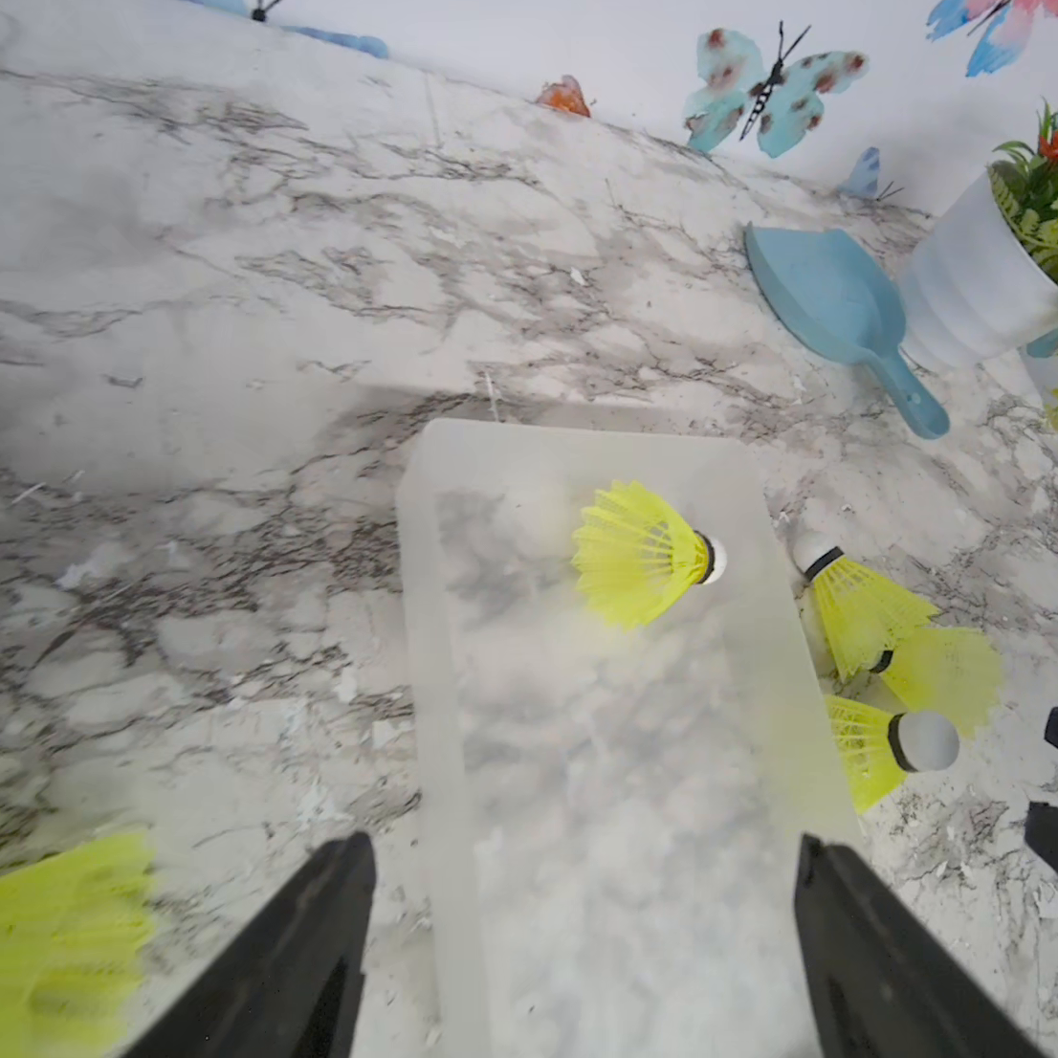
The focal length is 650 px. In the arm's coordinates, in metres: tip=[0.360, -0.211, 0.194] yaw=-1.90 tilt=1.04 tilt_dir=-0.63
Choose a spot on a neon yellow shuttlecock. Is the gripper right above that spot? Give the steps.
Neon yellow shuttlecock: at (644, 558)
Going straight down, the gripper lands at: (361, 876)
Error right in the image ≈ 0.099 m
Error up in the image ≈ 0.119 m
Image right, in the arm's axes = (cos(yaw), sin(yaw)) = (cos(-1.90), sin(-1.90)) = (-0.323, -0.946)
Image up, in the arm's axes = (-sin(yaw), cos(yaw)) = (0.946, -0.323)
Move = error right × image right + error up × image up = 0.099 × (-0.323, -0.946) + 0.119 × (0.946, -0.323) = (0.081, -0.132) m
Target = tip + move = (0.360, -0.211) + (0.081, -0.132) = (0.441, -0.343) m
Length of the move = √(0.081² + (-0.132)²) = 0.155 m
Lined up (within 0.02 m)? 0.155 ≥ 0.02, so no
